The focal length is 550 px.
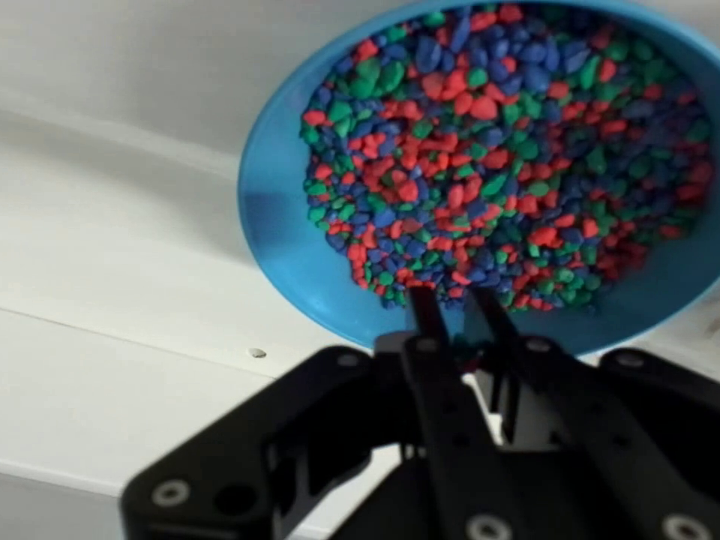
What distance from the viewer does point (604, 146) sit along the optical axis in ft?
0.65

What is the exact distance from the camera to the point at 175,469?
0.09 meters

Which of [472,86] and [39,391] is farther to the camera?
[39,391]

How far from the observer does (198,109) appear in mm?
246

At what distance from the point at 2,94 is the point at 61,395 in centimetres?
31.6

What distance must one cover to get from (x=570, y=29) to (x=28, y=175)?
0.884 ft

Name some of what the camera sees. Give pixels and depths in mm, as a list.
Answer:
- cereal (493, 164): 207 mm

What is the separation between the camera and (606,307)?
9.51 inches

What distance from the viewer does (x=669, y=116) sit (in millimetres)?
174

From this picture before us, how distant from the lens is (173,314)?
0.38 metres

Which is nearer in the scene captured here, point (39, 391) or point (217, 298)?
point (217, 298)

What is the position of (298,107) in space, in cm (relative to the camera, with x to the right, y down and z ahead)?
(-2.1, -5.5, 18.5)

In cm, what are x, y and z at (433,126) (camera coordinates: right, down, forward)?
(2.6, -5.2, 19.9)

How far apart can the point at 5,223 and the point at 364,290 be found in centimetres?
22.2

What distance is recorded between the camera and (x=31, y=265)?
0.35 meters

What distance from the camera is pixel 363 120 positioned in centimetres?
20.2

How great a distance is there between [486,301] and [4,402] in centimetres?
50.6

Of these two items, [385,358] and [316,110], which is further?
[316,110]
